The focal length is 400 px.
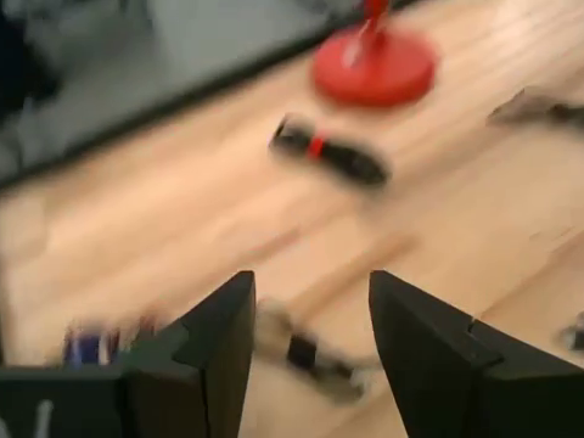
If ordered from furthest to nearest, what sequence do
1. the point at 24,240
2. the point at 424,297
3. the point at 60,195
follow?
1. the point at 60,195
2. the point at 24,240
3. the point at 424,297

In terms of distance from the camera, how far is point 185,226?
37.4 cm

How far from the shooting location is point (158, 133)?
18.36 inches

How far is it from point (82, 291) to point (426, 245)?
0.989 ft

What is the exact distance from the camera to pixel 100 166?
44.2cm

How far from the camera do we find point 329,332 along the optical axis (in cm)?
29.5

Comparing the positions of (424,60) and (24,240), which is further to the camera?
(424,60)

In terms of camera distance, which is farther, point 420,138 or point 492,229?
point 420,138

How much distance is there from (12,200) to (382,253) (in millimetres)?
399

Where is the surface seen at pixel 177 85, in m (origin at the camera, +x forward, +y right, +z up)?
(0.518, -0.153, 0.176)

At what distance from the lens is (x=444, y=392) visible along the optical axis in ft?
0.228

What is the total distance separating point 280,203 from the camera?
378 millimetres

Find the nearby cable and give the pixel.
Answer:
(305, 353)

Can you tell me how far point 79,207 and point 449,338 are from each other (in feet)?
1.378

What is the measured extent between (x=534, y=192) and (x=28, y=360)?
45.0 cm

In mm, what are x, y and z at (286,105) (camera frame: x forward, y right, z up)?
(471, -7, 135)

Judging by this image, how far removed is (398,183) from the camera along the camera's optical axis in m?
0.378

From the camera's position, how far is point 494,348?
65 mm
